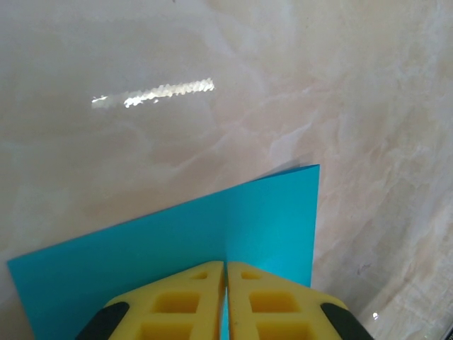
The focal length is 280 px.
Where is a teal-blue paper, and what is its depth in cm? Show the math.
Location: (258, 222)
Endpoints: (19, 294), (315, 224)
Apparent size = √((315 − 19)² + (294 − 224)²) = 304 px
Actual size ≈ 9.9 cm
Distance from the camera = focal length × actual size ÷ apparent size = 280 × 9.9 ÷ 304 = 9.1 cm
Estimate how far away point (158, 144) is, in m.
0.069
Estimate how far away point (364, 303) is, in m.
0.170
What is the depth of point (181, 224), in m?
0.078
